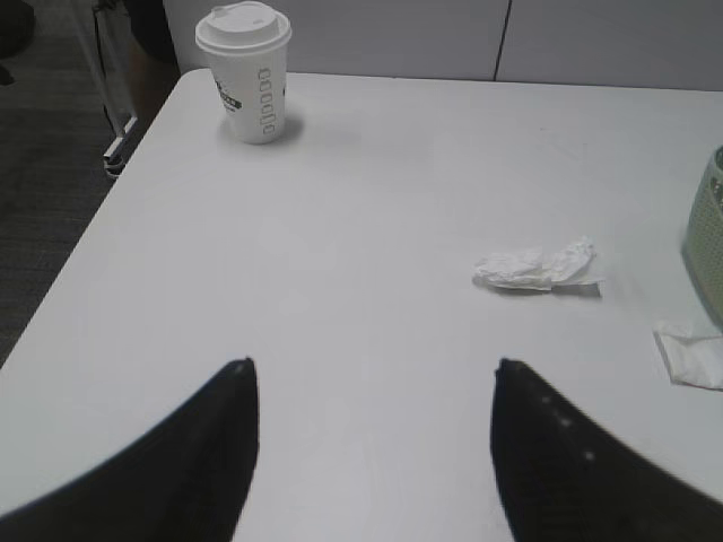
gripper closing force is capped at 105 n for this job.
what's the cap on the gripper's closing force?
105 n
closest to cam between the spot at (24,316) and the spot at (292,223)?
the spot at (292,223)
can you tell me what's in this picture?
a white table with a lidded cup at the back, a crumpled white tissue, another white piece by the right edge next to part of a greenish object, and two dark gripper fingers in front.
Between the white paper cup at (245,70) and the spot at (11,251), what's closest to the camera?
the white paper cup at (245,70)
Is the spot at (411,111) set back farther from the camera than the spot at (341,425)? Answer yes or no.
yes
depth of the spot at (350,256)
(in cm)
around 47.3cm
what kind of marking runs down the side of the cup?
there's a column of small dark outlined shapes down its side, plus some dark print.
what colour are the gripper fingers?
they're black.
